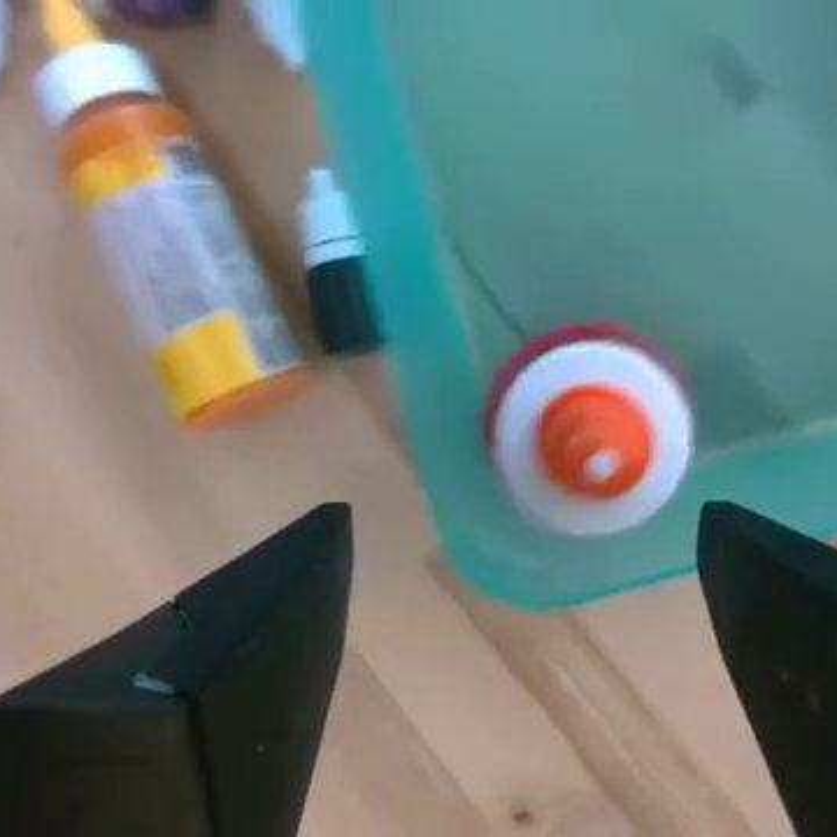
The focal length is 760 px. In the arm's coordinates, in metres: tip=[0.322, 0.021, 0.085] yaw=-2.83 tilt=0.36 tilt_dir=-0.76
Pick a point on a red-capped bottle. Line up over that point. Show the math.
Red-capped bottle: pixel (589, 431)
Where the gripper would land: (544, 544)
Offset right in the picture ≈ 0.007 m
Offset up in the picture ≈ 0.017 m
Picture right, in the arm's axes = (cos(yaw), sin(yaw)) = (cos(-2.83), sin(-2.83)) = (-0.952, -0.307)
Picture up, in the arm's axes = (-sin(yaw), cos(yaw)) = (0.307, -0.952)
Move = offset right × picture right + offset up × picture up = 0.007 × (-0.952, -0.307) + 0.017 × (0.307, -0.952) = (-0.001, -0.018) m
Target = tip + move = (0.322, 0.021) + (-0.001, -0.018) = (0.321, 0.003) m
Distance to move = √((-0.001)² + (-0.018)²) = 0.018 m
Lined up already (within 0.02 m)? 0.018 < 0.02, so yes
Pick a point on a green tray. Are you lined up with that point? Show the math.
Green tray: pixel (431, 442)
Where the gripper would land: (544, 544)
Offset right in the picture ≈ -0.038 m
Offset up in the picture ≈ 0.007 m
Picture right, in the arm's axes = (cos(yaw), sin(yaw)) = (cos(-2.83), sin(-2.83)) = (-0.952, -0.307)
Picture up, in the arm's axes = (-sin(yaw), cos(yaw)) = (0.307, -0.952)
Move = offset right × picture right + offset up × picture up = -0.038 × (-0.952, -0.307) + 0.007 × (0.307, -0.952) = (0.038, 0.005) m
Target = tip + move = (0.322, 0.021) + (0.038, 0.005) = (0.360, 0.026) m
Distance to move = √(0.038² + 0.005²) = 0.038 m
Lined up (within 0.02 m)? 0.038 ≥ 0.02, so no
